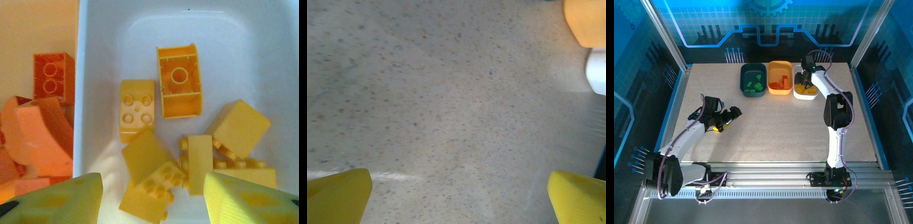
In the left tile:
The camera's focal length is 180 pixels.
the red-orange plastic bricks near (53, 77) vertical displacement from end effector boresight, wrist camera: Up by 0.026 metres
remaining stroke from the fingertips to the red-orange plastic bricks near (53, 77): 0.103 metres
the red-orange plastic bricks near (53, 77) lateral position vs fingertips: Left by 0.094 metres
